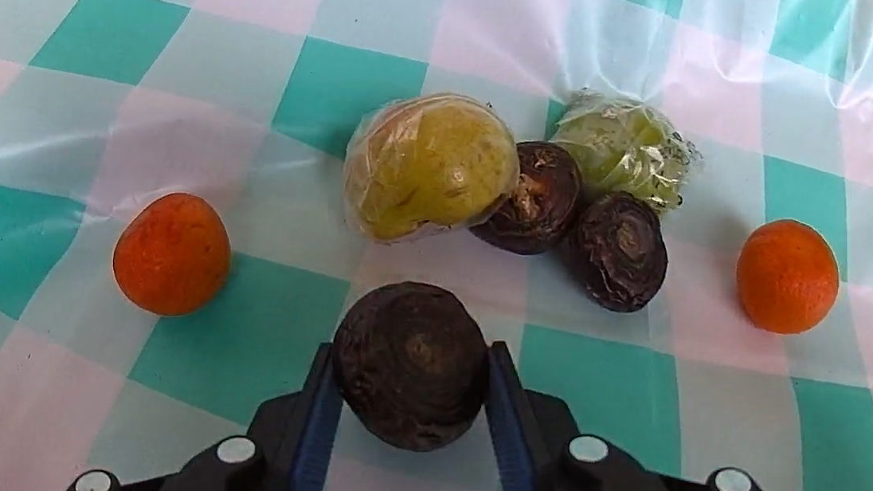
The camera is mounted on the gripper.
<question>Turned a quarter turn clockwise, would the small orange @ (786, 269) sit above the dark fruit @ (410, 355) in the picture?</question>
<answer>no</answer>
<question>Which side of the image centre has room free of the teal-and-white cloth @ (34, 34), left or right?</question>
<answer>right</answer>
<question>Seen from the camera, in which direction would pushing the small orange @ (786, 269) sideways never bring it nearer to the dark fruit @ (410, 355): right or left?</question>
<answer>right</answer>
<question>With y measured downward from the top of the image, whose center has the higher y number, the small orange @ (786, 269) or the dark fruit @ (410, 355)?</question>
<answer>the dark fruit</answer>
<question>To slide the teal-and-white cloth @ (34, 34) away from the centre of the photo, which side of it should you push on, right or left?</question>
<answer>right</answer>
